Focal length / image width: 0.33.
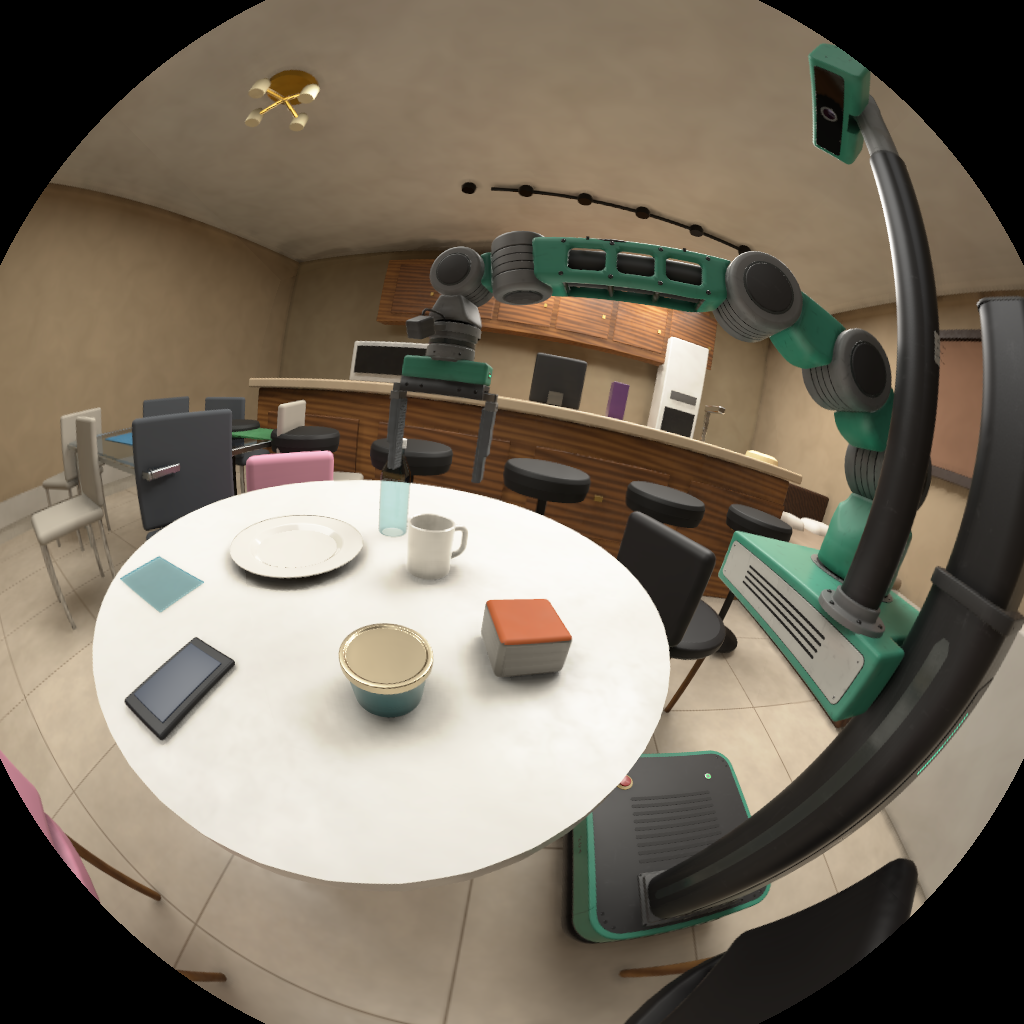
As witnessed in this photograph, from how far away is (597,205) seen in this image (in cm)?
206.5

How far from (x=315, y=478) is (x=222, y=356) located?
3986 millimetres

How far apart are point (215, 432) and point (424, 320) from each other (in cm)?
122.4

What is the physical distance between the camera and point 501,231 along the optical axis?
2.89 meters

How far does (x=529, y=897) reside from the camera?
17.97 inches

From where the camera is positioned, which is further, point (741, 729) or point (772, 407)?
point (772, 407)

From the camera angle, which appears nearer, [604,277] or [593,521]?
[604,277]

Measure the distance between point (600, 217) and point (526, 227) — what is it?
2.808 ft

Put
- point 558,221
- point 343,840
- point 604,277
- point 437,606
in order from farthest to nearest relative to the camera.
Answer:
1. point 558,221
2. point 437,606
3. point 604,277
4. point 343,840

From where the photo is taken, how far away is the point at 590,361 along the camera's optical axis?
3.87 m

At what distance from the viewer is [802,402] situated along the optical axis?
111.73 inches

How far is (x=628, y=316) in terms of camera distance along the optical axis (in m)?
3.28

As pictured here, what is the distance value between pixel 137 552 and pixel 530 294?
31.54 inches

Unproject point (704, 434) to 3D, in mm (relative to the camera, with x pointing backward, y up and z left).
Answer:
(-2364, 612, -1519)

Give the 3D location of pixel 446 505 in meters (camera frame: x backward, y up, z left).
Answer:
(-0.924, 0.018, 0.179)

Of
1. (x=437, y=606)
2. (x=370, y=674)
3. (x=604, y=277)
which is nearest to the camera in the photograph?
(x=370, y=674)

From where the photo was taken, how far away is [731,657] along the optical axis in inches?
59.87

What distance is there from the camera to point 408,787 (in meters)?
0.22

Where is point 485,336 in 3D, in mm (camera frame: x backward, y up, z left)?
(-3877, 2185, 330)

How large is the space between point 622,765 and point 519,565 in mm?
434

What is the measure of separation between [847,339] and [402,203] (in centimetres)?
383.2

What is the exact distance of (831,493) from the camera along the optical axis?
2346 millimetres

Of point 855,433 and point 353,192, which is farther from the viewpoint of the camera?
point 353,192
